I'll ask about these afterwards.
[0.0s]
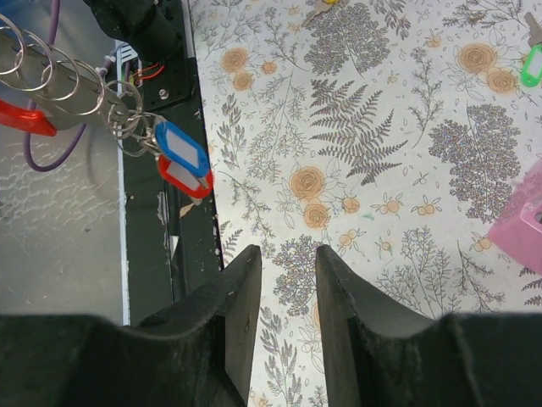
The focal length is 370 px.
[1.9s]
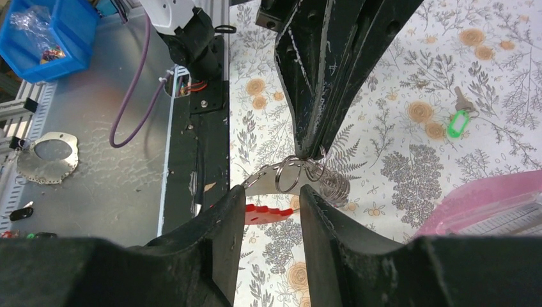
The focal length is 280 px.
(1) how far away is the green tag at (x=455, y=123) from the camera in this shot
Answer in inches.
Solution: 17.0in
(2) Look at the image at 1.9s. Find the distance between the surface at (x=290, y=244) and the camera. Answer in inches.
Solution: 16.6in
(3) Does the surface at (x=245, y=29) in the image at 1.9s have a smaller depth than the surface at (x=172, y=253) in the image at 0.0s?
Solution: no
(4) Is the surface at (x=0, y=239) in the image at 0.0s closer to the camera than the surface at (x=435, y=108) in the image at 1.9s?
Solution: no
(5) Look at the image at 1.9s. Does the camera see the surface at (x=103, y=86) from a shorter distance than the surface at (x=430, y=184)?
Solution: no
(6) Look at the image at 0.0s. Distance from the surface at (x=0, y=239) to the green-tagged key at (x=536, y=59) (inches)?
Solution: 28.2in
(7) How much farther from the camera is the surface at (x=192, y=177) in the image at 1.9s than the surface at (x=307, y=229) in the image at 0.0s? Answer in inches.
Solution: 4.0in
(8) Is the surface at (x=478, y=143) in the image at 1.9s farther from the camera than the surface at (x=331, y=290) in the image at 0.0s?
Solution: yes
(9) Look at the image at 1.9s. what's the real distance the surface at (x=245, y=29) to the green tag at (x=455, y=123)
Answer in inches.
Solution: 18.3in
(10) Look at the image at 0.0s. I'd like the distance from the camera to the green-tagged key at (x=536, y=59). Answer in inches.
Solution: 14.9in
